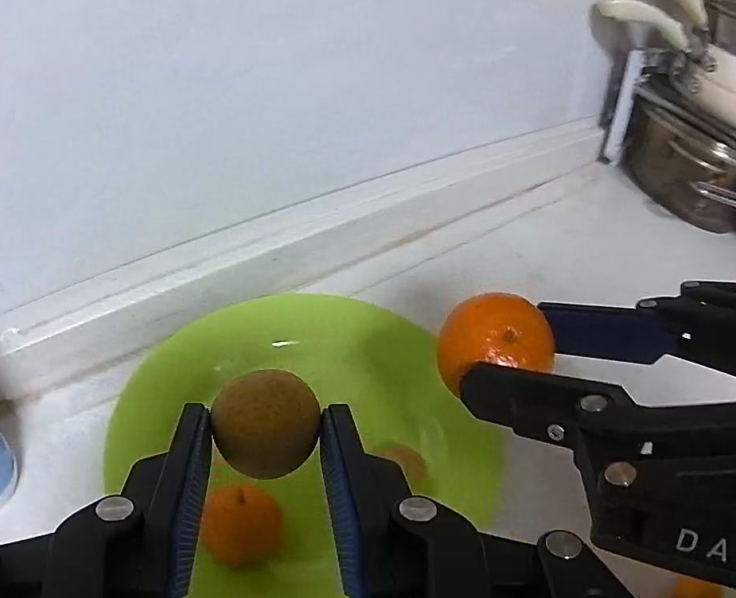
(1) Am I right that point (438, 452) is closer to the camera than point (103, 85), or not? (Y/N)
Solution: N
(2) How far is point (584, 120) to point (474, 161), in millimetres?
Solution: Just about 241 millimeters.
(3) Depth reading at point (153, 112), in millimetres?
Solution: 233 millimeters from the camera.
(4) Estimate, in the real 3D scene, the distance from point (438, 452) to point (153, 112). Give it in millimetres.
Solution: It comes to 247 millimeters.
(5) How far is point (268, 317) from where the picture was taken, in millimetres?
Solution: I'd say 318 millimeters.
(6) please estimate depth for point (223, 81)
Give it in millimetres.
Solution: The camera is 250 millimeters from point (223, 81).
